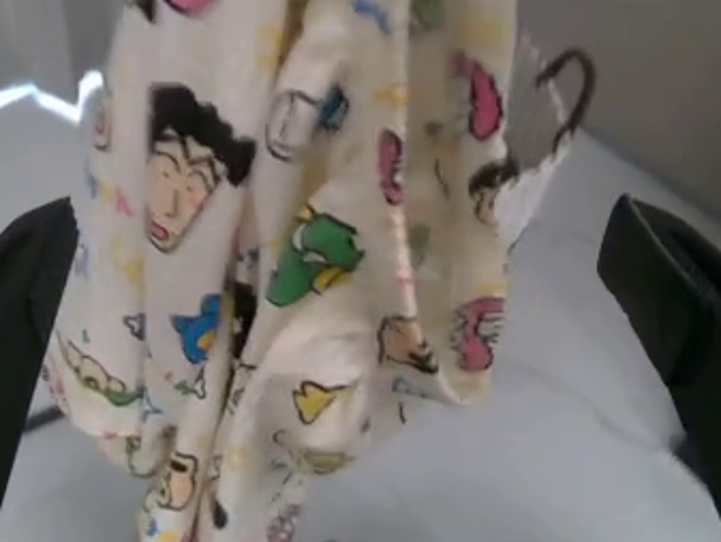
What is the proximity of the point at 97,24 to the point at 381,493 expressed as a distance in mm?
1039

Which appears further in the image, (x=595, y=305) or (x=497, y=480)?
(x=595, y=305)

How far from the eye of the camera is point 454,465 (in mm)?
1036

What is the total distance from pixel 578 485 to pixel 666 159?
0.80 metres

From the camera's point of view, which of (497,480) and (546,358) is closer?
(497,480)

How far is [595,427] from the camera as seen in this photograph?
3.726 feet

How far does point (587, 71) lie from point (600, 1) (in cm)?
15.1

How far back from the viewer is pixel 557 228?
4.615 ft

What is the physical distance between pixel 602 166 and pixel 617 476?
734 millimetres

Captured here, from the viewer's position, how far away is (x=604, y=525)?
103.4cm

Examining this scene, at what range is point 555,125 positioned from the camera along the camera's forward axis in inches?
33.16

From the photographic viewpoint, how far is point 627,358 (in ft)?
4.03

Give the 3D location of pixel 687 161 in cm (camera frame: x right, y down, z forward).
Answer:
(67.9, -23.0, 151.4)

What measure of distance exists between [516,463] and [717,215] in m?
0.79

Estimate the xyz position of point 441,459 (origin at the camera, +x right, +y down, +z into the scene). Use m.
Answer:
(0.115, 0.273, 1.038)

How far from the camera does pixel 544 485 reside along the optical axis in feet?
3.45

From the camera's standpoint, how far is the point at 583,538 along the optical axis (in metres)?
1.01

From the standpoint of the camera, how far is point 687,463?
1.13 meters

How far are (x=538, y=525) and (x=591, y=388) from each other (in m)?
0.27

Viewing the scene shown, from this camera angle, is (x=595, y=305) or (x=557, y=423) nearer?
(x=557, y=423)

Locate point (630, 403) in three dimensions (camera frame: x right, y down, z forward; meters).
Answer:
(0.429, 0.212, 1.176)
